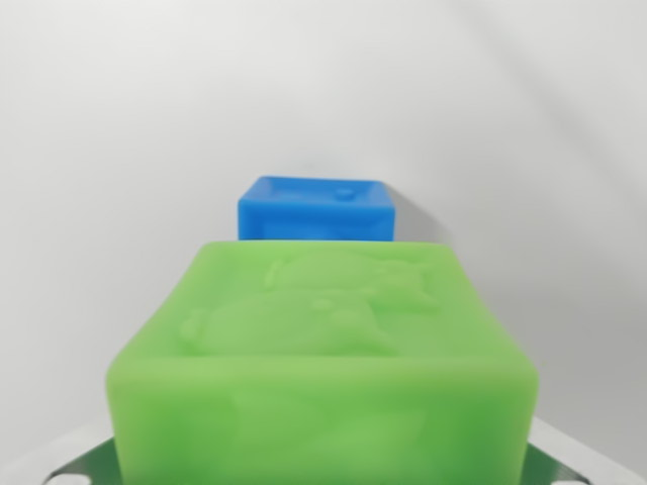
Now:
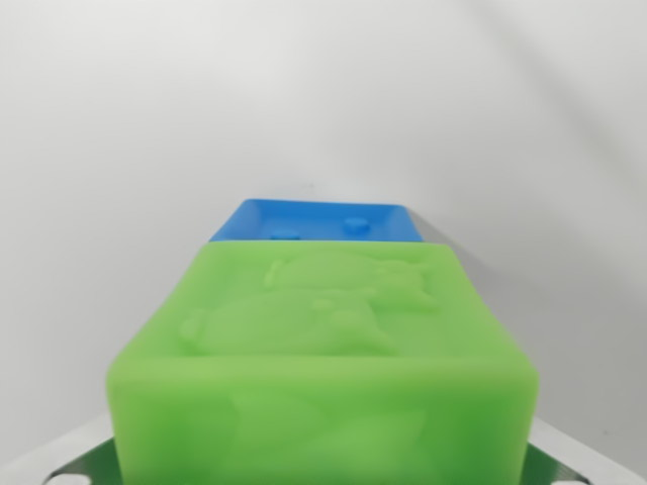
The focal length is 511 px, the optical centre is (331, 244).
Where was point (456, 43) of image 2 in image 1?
[419, 58]
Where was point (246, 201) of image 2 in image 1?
[259, 178]
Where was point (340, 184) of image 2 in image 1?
[333, 164]
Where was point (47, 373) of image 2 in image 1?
[106, 312]
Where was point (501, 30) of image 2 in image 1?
[453, 49]
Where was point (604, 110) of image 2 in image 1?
[531, 108]
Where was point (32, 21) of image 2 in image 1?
[104, 41]
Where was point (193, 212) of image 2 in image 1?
[221, 186]
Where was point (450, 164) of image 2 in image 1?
[416, 149]
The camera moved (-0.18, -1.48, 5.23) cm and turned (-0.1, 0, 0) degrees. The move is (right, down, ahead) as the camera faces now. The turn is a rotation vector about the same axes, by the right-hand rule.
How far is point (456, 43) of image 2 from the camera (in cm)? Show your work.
In image 1: (419, 58)
Lens distortion: small
Corrected for the turn = (419, 58) rotated by (0.1, 0, 0) degrees = (419, 57)
Parallax in x = 419 - 456 = -37 px
Pixels from centre = 419 - 331 = 88 px
Depth = (focal length * move right - pixels from centre * move ahead) / parallax = (511 * (-0.18) - 88 * 5.23) / (-37) = (-91.98 - 460.24) / (-37) = -552.22 / (-37) = 14.9 cm
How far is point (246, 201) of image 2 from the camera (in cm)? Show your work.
In image 1: (259, 178)
Lens distortion: small
Corrected for the turn = (259, 178) rotated by (0.1, 0, 0) degrees = (259, 177)
Parallax in y = 177 - 201 = -24 px
Pixels from centre = 177 - 244 = -67 px
Depth = (focal length * move down - pixels from centre * move ahead) / parallax = (511 * (-1.48) - (-67) * 5.23) / (-24) = (-756.28 - (-350.41)) / (-24) = -405.87 / (-24) = 16.9 cm
